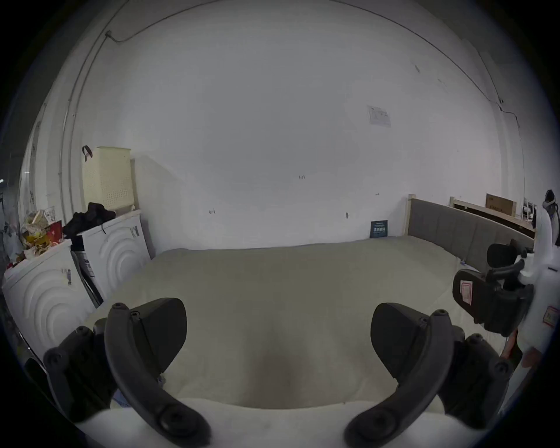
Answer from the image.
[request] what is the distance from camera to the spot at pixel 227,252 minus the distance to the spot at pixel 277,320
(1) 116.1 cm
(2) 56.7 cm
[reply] 2
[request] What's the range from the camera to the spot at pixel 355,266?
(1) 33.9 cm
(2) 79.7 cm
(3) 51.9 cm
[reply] 2
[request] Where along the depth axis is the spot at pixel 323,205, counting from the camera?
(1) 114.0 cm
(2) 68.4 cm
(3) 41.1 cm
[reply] 1
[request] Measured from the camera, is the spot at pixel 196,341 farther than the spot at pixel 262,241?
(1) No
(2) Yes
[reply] 1
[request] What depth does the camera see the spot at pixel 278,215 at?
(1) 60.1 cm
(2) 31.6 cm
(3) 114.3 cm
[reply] 3
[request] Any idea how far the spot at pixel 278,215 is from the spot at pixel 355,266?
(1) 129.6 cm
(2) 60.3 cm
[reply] 2
